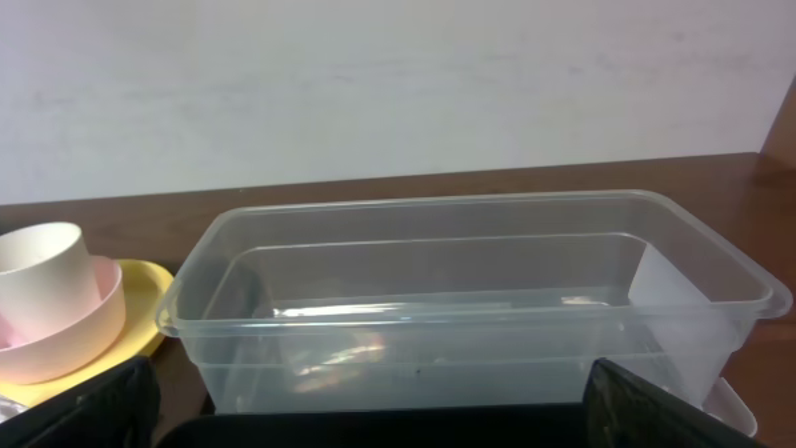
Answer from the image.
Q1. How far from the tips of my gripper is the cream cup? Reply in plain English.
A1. My estimate: 0.299 m.

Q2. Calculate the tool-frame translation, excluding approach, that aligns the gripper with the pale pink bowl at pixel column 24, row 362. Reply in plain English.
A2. The sideways and vertical offset from the gripper's axis to the pale pink bowl at pixel column 24, row 362 is 0.233 m to the left and 0.127 m down.

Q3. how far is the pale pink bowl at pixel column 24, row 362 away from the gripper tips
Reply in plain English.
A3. The fingertips are 0.308 m from the pale pink bowl.

